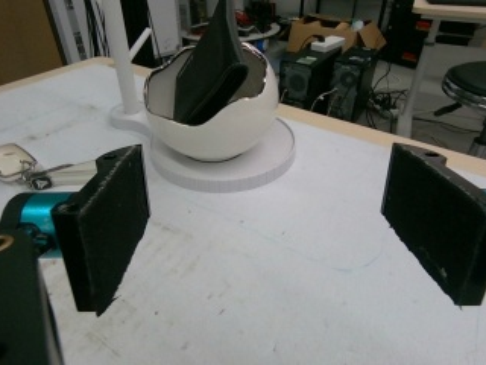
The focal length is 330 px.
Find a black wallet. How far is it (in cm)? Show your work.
Pixel: (214, 72)
Edges: (184, 124), (236, 31)
Size in pixels = √((236 − 184)² + (124 − 31)²) = 107 px
Physical size ≈ 9.0 cm
Distance = focal length × physical size / size in pixels = 330 × 9.0 / 107 = 27.8 cm
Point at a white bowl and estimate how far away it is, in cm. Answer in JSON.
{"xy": [219, 140], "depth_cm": 30.0}
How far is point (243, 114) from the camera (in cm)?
28.9
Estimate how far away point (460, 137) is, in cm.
169.7
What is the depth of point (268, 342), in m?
0.207
